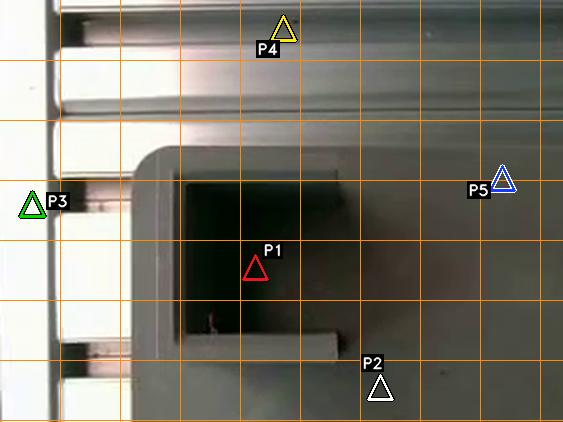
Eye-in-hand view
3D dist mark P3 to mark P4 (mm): 75
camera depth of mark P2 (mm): 178
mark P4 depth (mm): 198
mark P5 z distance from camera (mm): 182
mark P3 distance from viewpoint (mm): 195
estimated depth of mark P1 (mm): 182
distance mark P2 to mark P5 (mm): 56
